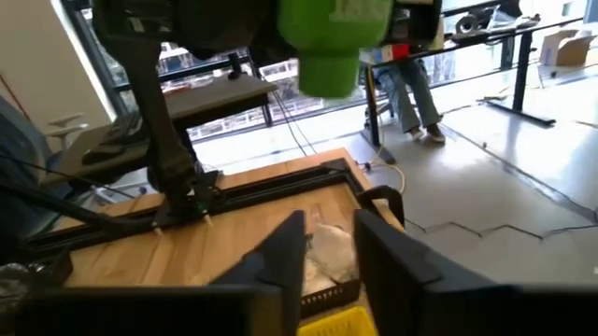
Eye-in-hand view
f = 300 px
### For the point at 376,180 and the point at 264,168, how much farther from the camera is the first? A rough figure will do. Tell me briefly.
1.5 meters farther.

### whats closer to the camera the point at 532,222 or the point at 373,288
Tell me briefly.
That's the point at 373,288.

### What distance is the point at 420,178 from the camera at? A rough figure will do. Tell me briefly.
2.2 meters, roughly.

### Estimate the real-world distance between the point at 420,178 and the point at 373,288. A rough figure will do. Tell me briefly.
It's about 2.2 meters.

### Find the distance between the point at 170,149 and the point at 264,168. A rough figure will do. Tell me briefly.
It comes to 0.3 meters.

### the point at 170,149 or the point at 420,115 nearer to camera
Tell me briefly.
The point at 170,149, it seems.

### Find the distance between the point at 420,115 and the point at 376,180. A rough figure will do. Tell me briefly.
They're about 0.9 meters apart.

